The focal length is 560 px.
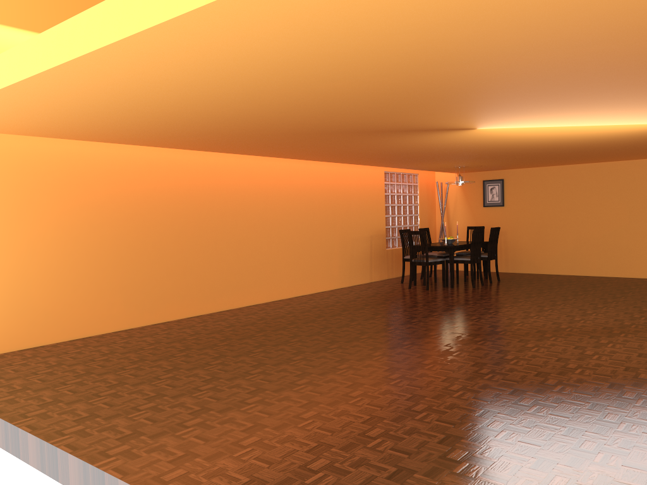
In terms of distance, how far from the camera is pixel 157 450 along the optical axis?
2533mm

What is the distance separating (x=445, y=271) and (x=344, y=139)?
11.4ft

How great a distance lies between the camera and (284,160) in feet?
23.2

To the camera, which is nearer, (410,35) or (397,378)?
(410,35)

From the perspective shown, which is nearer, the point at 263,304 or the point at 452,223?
the point at 263,304

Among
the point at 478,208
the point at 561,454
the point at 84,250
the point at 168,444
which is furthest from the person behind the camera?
the point at 478,208

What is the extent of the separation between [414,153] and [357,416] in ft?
13.4

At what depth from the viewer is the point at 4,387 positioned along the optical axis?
3590mm

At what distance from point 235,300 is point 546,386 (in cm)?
394

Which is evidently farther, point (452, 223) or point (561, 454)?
point (452, 223)

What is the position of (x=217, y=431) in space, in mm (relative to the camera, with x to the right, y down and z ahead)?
(-519, 924, 2746)

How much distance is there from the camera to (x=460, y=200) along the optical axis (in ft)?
32.3

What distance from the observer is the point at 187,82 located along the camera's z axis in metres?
2.76

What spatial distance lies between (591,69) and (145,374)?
3241 mm

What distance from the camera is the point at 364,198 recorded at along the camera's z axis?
8.44 metres

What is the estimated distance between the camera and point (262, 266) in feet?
22.3

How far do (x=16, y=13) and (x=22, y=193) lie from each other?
4.84 ft

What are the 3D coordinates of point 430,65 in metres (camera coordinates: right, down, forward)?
(0.49, -0.81, 2.58)

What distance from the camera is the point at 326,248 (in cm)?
774

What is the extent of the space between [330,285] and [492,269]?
10.8ft

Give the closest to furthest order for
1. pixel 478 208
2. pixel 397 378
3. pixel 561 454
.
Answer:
1. pixel 561 454
2. pixel 397 378
3. pixel 478 208

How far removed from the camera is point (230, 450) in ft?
8.23

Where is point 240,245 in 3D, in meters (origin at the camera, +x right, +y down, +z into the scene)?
(-0.97, 0.03, 6.52)
